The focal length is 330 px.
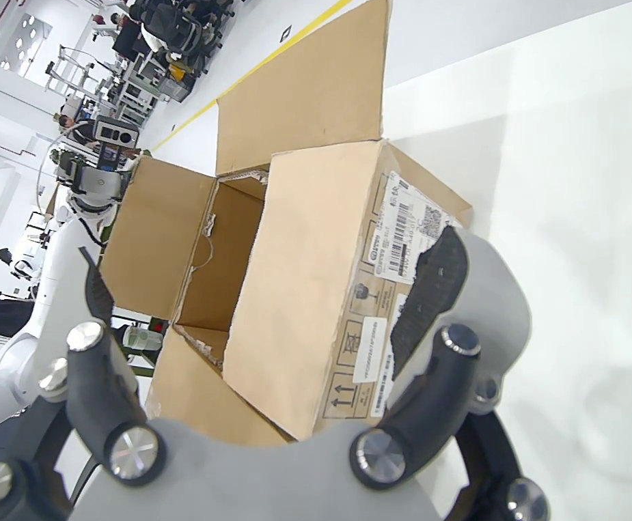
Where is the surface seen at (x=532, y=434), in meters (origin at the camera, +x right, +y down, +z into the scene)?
(0.171, 0.138, 0.278)

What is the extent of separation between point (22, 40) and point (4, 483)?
26.531ft

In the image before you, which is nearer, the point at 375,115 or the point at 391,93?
the point at 375,115

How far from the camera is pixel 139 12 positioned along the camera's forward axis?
3.127 meters

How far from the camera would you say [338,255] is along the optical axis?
24.9cm

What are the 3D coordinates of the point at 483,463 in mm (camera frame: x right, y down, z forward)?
(38, 46, 80)

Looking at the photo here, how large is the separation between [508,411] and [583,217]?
173 mm

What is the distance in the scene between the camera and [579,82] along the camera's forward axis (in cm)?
30.0

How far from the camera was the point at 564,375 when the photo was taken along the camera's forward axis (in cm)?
27.2

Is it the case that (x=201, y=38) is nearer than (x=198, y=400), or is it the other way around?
(x=198, y=400)

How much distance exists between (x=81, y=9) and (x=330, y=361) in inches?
318.77

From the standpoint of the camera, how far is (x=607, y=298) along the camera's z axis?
0.859 feet

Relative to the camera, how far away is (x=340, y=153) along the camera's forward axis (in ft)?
0.880

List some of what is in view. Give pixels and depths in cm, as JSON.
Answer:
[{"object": "box", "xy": [316, 266], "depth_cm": 26.1}]

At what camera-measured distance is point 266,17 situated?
9.162 feet

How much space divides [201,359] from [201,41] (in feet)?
14.301

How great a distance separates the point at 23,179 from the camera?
5.013m

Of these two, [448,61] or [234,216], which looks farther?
[448,61]
